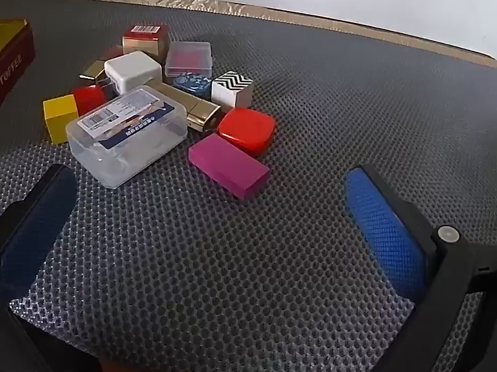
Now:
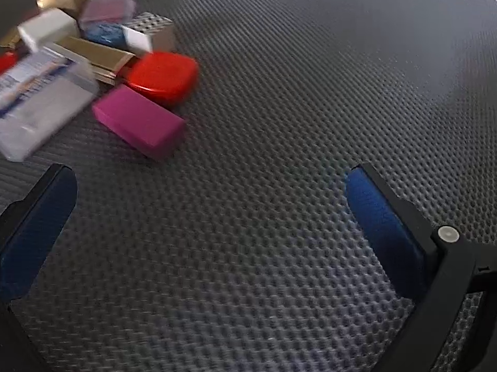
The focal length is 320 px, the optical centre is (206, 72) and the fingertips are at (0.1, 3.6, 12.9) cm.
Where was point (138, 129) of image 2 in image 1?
[231, 173]
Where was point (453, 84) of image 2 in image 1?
[475, 151]
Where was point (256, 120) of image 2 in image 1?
[322, 174]
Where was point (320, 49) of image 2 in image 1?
[372, 116]
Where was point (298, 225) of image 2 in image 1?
[360, 263]
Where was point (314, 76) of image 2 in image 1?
[368, 139]
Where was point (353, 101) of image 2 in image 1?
[398, 162]
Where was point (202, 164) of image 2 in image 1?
[282, 207]
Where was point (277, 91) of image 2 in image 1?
[338, 150]
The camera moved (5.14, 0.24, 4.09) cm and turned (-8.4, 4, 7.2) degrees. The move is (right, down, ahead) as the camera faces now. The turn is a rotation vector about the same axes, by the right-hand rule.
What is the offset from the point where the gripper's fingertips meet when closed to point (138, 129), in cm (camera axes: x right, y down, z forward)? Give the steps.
In image 1: (231, 173)
Lens distortion: small
With the camera's turn undone = (231, 173) rotated by (8.4, -4, -7.2) degrees = (217, 121)
Disparity in x = 217 − 138 = 79 px
Pixels from centre = 217 − 206 = 11 px
Depth = (focal length × move right − pixels from centre × move ahead) ÷ disparity = (320 × 5.14 − 11 × 4.09) ÷ 79 = (1644.8 − 44.99) ÷ 79 = 1599.81 ÷ 79 = 20.3 cm
Right of the camera = (x − centre x) × depth ÷ focal length = (138 − 206) × 20.3 ÷ 320 = -4.3 cm
Down from the camera = (y − centre y) × depth ÷ focal length = (129 − 72) × 20.3 ÷ 320 = 3.6 cm
Offset = (right, down, depth) − fingertips = (-4.3, 3.6, 20.3) − (0.1, 3.6, 12.9) = (-4.4, 0.0, 7.4) cm
Is that point where the fingertips would close? no
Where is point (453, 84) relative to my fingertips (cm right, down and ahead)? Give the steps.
In image 1: (475, 151)
Lens distortion: too large to triangulate
Depth by eye ≈ 23.1 cm
Right of the camera ≈ 22.8 cm
Down from the camera ≈ 1.1 cm
Offset = (right, down, depth) − fingertips = (22.8, 1.1, 23.1) − (0.1, 3.6, 12.9) = (22.7, -2.5, 10.2) cm
Is that point where the fingertips would close? no
